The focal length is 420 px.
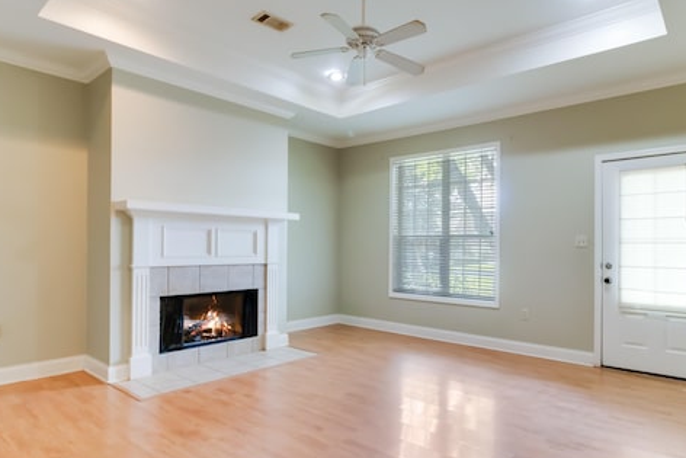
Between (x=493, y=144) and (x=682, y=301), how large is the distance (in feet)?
8.27

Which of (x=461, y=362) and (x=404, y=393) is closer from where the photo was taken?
(x=404, y=393)

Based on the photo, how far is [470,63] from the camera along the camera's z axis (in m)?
4.19

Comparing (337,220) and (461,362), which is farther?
(337,220)

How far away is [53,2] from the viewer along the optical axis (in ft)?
11.1

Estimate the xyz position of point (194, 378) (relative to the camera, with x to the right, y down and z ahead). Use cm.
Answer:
(-132, 135, 385)

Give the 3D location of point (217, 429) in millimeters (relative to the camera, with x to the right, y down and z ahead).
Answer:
(-811, 1315, 2780)

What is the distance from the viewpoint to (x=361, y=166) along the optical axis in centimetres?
645

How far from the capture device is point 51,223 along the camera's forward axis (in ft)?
13.5

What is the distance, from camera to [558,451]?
2.35m

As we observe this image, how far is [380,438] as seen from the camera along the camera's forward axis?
8.46 ft

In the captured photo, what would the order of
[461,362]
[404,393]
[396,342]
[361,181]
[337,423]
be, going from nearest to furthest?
[337,423] → [404,393] → [461,362] → [396,342] → [361,181]

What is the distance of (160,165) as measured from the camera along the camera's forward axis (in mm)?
4201

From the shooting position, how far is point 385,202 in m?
6.12

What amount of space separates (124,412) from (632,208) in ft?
15.5

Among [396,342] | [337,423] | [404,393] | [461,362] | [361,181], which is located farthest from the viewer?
[361,181]

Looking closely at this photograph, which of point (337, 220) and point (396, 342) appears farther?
point (337, 220)

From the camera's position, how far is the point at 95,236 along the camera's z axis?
416 cm

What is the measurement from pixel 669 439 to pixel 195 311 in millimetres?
4123

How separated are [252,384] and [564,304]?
3259 mm

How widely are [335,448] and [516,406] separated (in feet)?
4.87

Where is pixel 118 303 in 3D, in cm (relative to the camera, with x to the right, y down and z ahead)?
(-198, 67, 391)

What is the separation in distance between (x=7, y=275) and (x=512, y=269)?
4.91 meters
